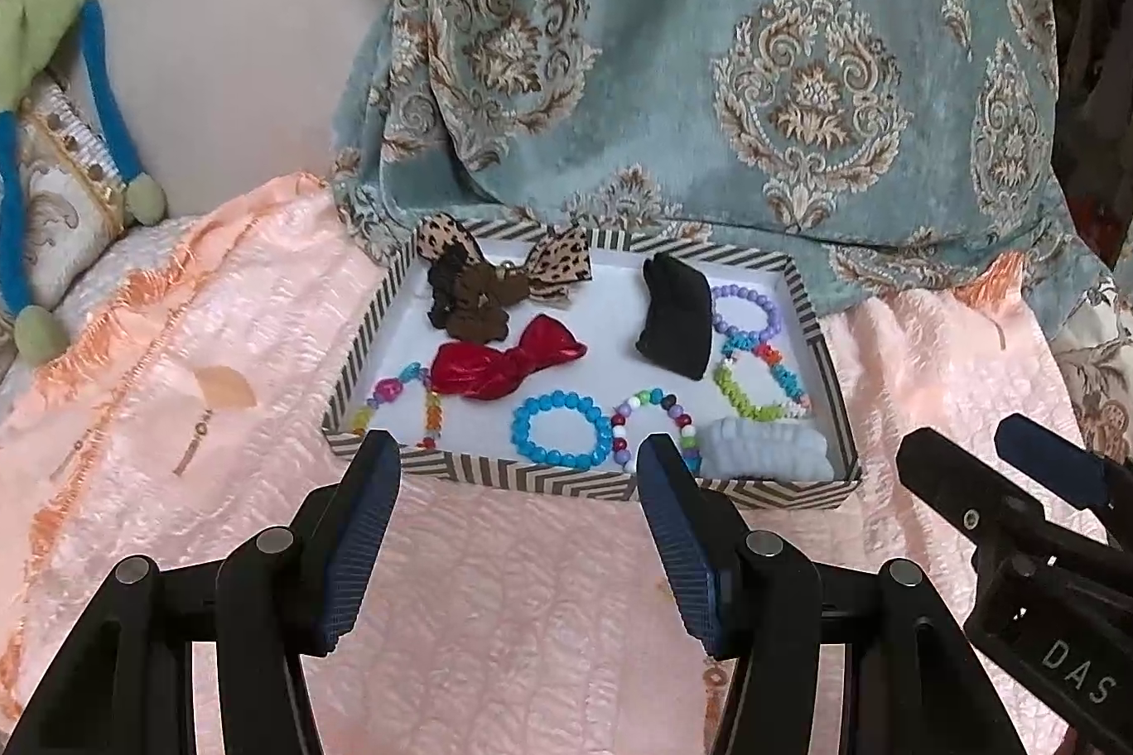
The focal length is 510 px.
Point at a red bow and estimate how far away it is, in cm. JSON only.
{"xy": [470, 369], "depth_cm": 33.4}
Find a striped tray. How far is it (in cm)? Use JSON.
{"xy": [511, 474], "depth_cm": 27.5}
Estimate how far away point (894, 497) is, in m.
0.251
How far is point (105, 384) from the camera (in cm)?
33.8
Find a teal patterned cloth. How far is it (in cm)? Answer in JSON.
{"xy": [727, 11], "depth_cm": 38.0}
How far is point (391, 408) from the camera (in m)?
0.332
